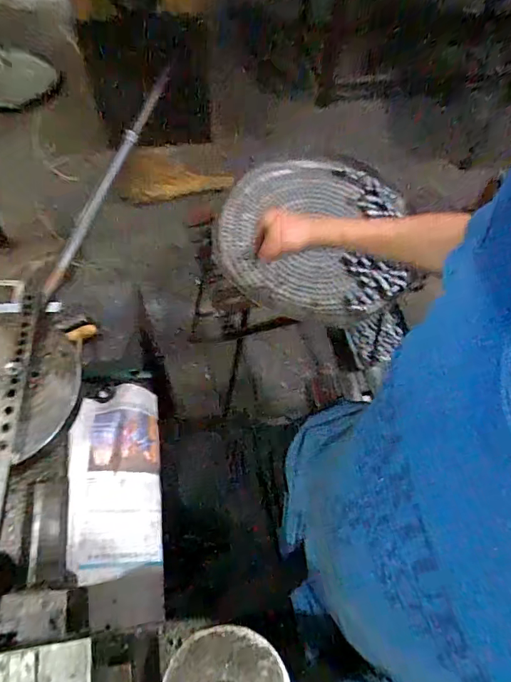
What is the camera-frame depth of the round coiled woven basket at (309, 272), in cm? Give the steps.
Edge pixels: (221, 271), (410, 271)
Physical size across the view: about 35.7 cm
Apparent size = 410 - 221 = 189 px
Focal length: about 450 px
Depth = focal length * physical size / apparent size = 450 * 35.7 / 189 = 85.0 cm
